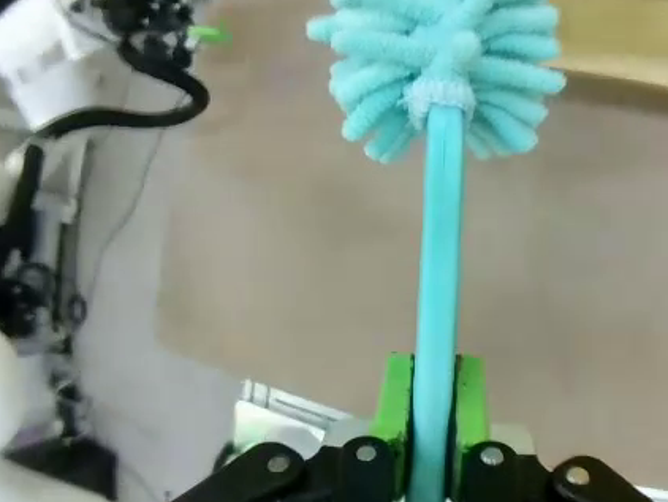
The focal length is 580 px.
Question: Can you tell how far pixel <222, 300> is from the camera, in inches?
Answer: Pixel <222, 300> sits about 33.8 inches away.

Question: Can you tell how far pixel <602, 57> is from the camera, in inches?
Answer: Pixel <602, 57> sits about 17.5 inches away.

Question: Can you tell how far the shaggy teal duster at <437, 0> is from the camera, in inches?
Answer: The shaggy teal duster at <437, 0> sits about 5.8 inches away.

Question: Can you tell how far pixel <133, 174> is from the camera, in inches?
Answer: Pixel <133, 174> sits about 87.2 inches away.

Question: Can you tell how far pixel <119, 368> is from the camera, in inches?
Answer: Pixel <119, 368> sits about 90.7 inches away.

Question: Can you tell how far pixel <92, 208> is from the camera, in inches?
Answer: Pixel <92, 208> sits about 92.7 inches away.

